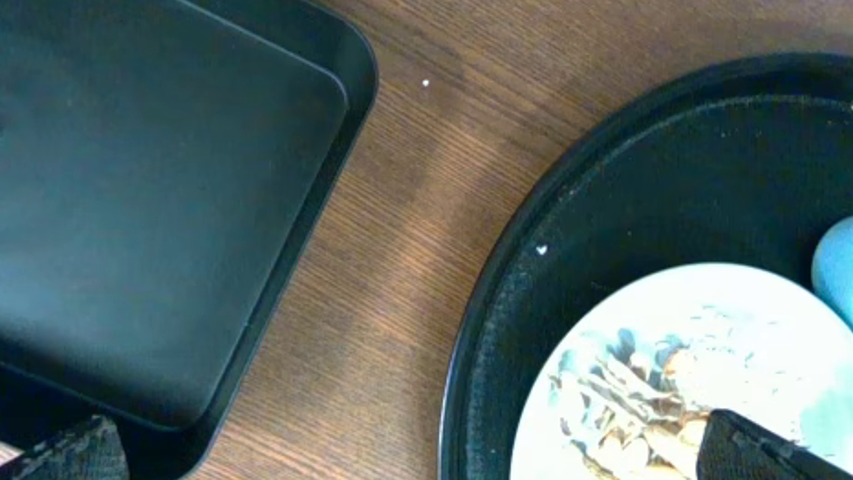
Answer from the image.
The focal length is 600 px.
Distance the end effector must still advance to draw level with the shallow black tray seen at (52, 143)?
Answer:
Something like 16.3 cm.
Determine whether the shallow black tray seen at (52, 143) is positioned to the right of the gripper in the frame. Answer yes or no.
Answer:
No
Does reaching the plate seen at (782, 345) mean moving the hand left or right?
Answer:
right
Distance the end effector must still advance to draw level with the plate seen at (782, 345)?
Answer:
I'd say 15.9 cm.
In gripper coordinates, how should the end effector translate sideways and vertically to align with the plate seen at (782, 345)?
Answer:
It's 17.4 cm to the right and 9.8 cm down.
